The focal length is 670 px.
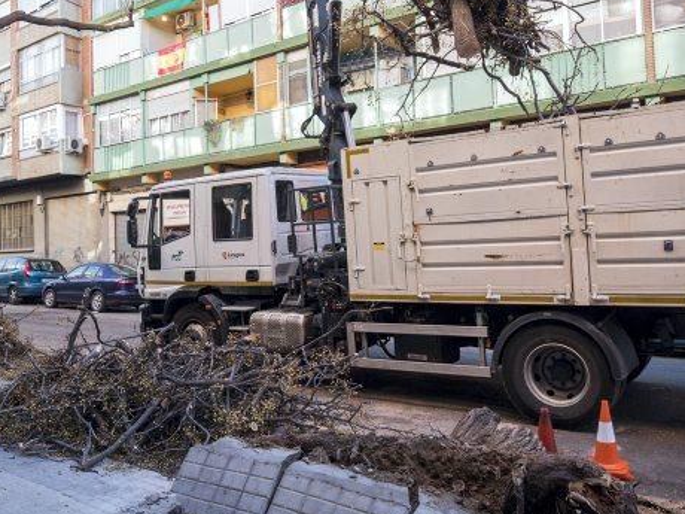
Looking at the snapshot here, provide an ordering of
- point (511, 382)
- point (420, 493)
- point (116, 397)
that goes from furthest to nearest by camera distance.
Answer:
point (511, 382), point (116, 397), point (420, 493)

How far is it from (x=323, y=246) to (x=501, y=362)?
2.88 m

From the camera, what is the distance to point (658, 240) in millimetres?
5865

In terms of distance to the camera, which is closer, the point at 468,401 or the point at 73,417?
the point at 73,417

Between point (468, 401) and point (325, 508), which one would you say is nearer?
point (325, 508)

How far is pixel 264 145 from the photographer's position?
65.4ft

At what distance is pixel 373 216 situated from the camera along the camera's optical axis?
7210mm

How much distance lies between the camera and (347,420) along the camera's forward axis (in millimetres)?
5230

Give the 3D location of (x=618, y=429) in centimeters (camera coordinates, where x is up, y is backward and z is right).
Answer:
(-155, -628, 248)

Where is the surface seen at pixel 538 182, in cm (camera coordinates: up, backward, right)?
(69, -627, 179)

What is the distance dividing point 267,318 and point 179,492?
3.88m

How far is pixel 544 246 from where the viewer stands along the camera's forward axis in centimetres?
626

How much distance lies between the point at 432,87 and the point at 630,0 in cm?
458

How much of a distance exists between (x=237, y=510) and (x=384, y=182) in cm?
416

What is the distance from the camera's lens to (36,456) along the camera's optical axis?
502cm

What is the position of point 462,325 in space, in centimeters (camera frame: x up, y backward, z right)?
(-69, -691, 120)

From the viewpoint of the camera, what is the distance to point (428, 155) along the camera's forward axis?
6.84 m

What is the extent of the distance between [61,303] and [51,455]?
1633 centimetres

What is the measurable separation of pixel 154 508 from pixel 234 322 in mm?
4586

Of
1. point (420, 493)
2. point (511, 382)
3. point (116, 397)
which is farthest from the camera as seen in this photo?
point (511, 382)

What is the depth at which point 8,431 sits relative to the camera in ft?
17.9

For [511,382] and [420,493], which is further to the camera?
[511,382]

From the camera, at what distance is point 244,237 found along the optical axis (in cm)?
842
